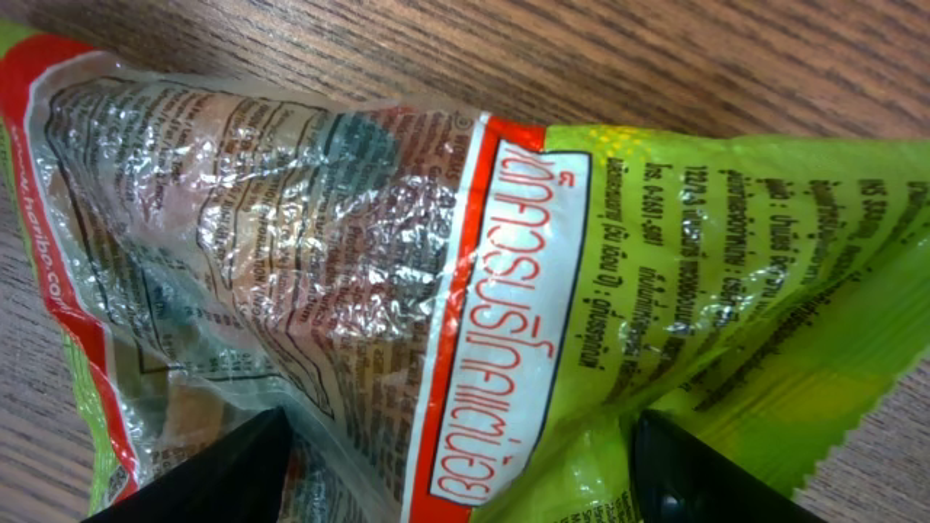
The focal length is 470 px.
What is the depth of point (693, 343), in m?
0.069
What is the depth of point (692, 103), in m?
0.082
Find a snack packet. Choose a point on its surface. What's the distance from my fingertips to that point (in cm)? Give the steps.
Where the fingertips would meet: at (459, 433), depth ≈ 9.5 cm
Snack packet: at (454, 278), depth ≈ 6.4 cm
Ahead = object depth - fingertip depth = 6.4 - 9.5 = -3.1 cm
Right of the fingertips ≈ -0.1 cm
Down from the fingertips ≈ -3.2 cm
Distance = √(ahead² + right² + down²) = √((-3.1)² + (-0.1)² + (-3.2)²) = 4.5 cm
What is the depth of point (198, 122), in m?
0.071
